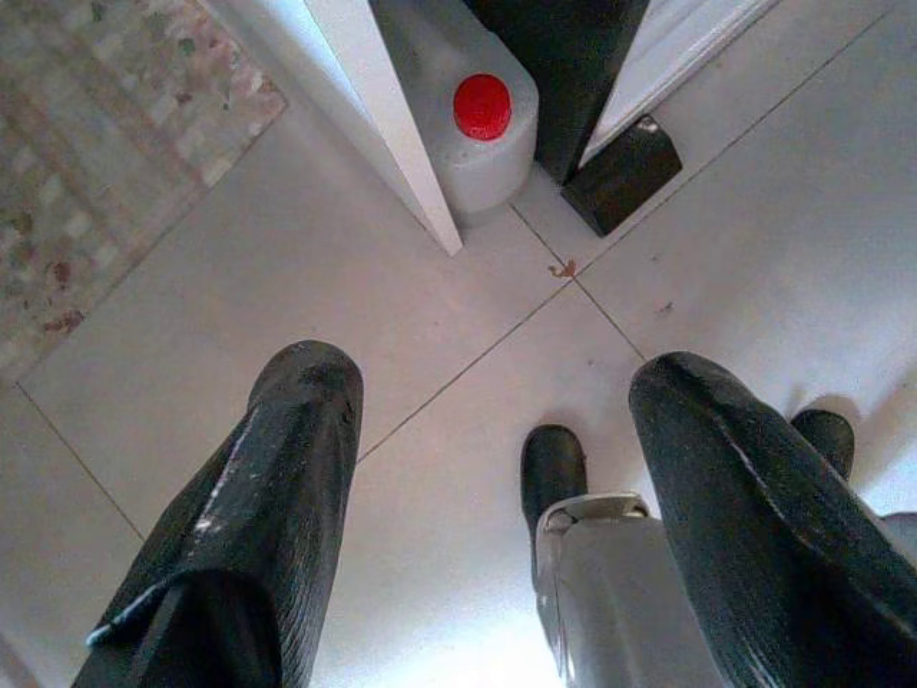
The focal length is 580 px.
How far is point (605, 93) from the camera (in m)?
0.415
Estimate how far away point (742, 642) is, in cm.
7.0
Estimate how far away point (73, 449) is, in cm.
70.7
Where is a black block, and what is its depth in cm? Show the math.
Location: (619, 175)
Endpoints: (579, 215), (669, 136)
Span in pixels = √((669 − 579)² + (215 − 136)²) = 120 px
Physical span ≈ 12.5 cm
Depth = focal length × physical span / span in pixels = 580 × 12.5 / 120 = 60.4 cm
